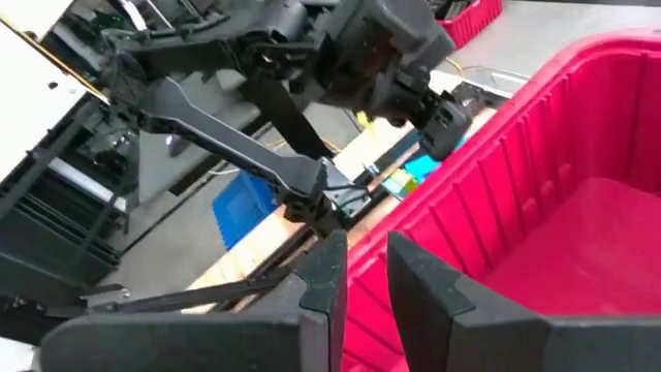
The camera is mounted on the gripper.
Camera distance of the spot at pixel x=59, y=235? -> Maybe 2.17 metres.
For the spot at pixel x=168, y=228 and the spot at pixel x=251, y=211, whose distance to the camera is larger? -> The spot at pixel x=168, y=228 is the farther one.
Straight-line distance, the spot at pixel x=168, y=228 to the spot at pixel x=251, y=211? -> They're about 1.54 metres apart.
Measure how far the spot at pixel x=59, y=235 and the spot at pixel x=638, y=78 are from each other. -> About 2.84 metres.
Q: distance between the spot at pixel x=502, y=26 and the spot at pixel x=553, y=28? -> ~0.29 metres
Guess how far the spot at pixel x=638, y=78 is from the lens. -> Looks like 0.31 metres.
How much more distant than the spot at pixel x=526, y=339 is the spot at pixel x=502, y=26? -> Around 1.97 metres, I think.
